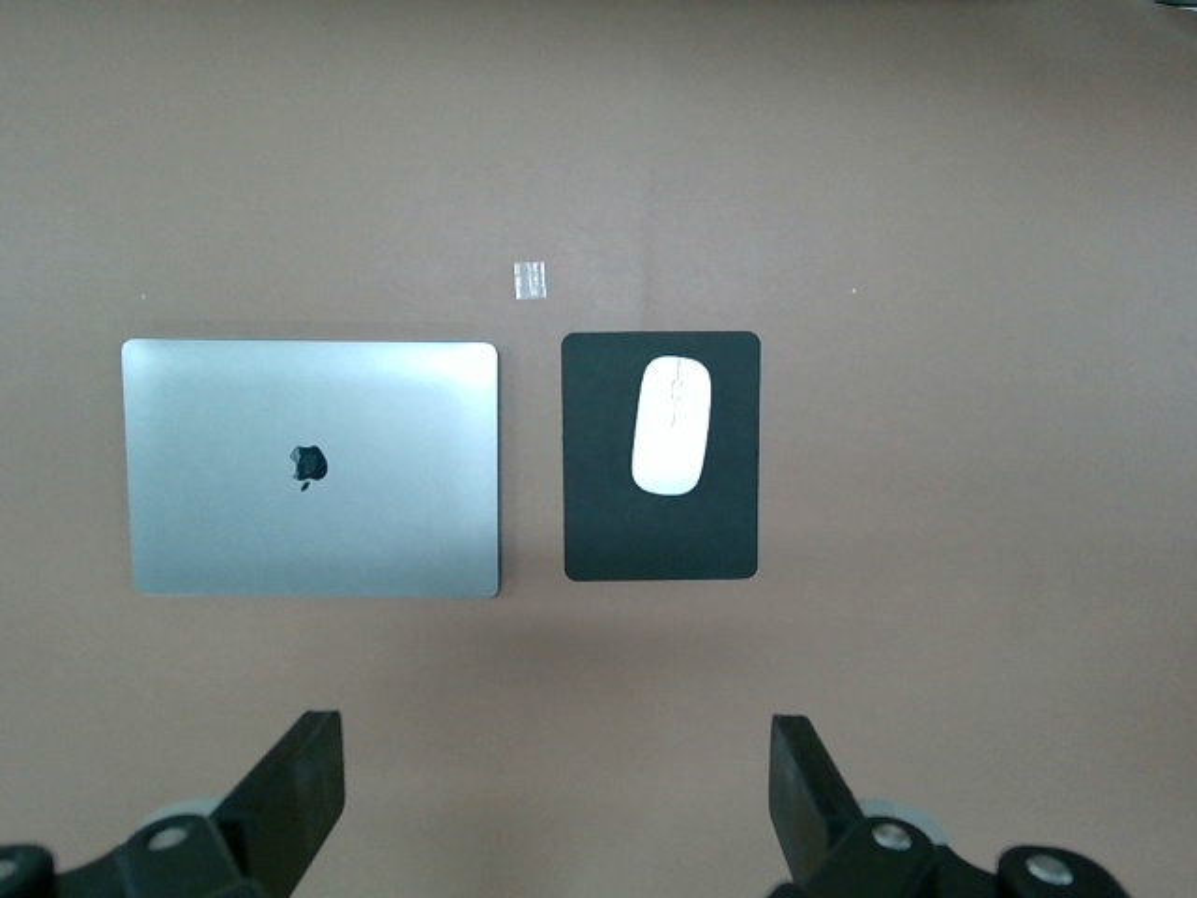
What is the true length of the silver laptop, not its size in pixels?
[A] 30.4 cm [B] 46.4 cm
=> [A]
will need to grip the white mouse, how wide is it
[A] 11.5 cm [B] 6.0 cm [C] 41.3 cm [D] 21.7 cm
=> [B]
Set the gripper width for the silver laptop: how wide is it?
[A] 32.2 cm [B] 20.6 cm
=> [B]
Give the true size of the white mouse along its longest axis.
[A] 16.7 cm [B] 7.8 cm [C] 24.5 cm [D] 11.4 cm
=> [D]
